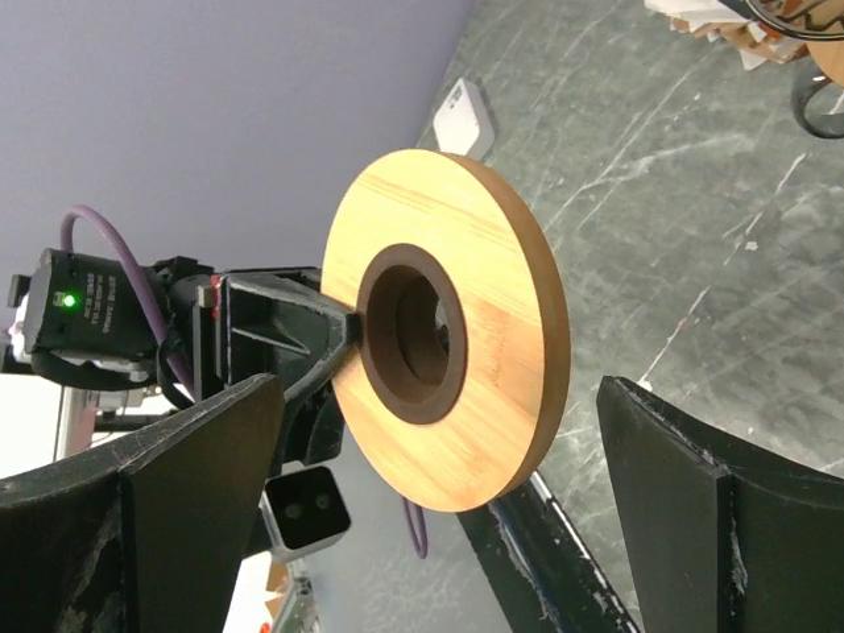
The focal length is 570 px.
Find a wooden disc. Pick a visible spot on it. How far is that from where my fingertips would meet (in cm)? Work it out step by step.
Where the fingertips would meet: pixel (440, 386), depth: about 14.9 cm
Wooden disc: pixel (434, 238), depth: about 17.5 cm
Forward = object depth - fingertip depth = 17.5 - 14.9 = 2.6 cm
Right of the fingertips: about -0.3 cm
Down from the fingertips: about -4.2 cm
Total distance = sqrt(forward^2 + right^2 + down^2) = sqrt(2.6^2 + (-0.3)^2 + (-4.2)^2) = 4.9 cm
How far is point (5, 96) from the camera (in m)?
0.605
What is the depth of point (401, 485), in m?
0.201
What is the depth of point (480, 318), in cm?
16.4
